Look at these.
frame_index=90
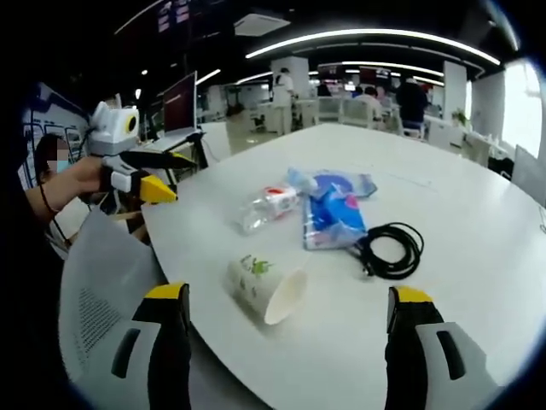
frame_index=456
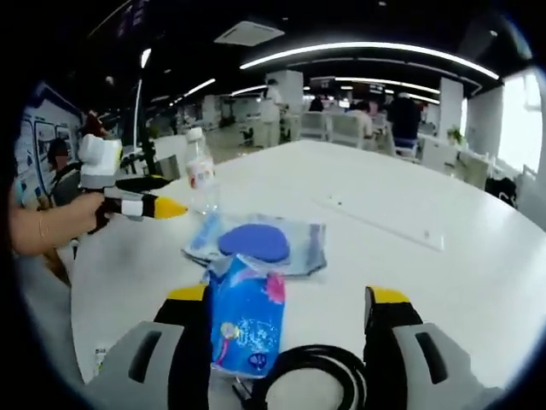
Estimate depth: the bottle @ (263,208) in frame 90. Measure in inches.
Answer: It's roughly 13.5 inches from the lens.
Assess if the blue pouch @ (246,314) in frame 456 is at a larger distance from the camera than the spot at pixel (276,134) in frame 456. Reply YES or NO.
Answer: NO.
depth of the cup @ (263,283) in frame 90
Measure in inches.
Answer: Estimated at 7.0 inches.
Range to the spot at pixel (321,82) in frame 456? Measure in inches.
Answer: I'd say 108.7 inches.
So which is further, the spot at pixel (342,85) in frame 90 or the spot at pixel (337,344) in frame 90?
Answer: The spot at pixel (342,85) in frame 90, by depth.
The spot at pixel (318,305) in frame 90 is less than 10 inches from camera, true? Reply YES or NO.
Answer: YES.
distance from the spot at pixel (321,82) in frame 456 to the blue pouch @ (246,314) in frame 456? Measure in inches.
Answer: Around 144.2 inches, point to point.
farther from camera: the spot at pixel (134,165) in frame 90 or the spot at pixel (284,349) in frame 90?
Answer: The spot at pixel (134,165) in frame 90 is the farther one.
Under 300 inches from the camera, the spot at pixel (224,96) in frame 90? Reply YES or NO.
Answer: YES.
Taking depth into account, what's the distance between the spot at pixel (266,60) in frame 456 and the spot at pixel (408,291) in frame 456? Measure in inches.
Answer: My estimate is 215.1 inches.
